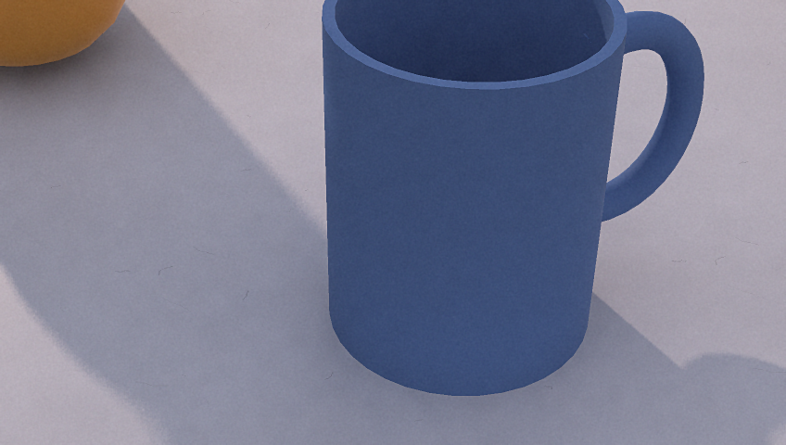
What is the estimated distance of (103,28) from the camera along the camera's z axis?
44.5 cm

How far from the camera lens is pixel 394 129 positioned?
0.28m

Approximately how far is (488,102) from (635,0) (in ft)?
0.83

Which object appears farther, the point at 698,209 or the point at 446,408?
the point at 698,209

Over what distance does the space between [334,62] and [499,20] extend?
64mm

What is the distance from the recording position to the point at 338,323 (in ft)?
1.10

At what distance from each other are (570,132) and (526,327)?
0.06 m

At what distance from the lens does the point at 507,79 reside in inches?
13.56

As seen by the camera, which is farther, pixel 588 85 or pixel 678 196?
pixel 678 196

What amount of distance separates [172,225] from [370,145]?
111mm

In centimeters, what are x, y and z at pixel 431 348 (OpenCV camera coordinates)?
(1.0, 3.1, 31.5)

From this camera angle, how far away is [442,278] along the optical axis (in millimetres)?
302

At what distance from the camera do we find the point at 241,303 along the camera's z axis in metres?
0.35

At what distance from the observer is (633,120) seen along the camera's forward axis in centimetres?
43.1

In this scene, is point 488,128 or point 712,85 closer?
point 488,128

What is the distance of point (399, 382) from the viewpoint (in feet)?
1.07

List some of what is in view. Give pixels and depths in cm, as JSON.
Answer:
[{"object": "mug", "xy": [482, 177], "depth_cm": 28.4}]

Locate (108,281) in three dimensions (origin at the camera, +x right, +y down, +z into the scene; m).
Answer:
(-0.080, 0.017, 0.359)
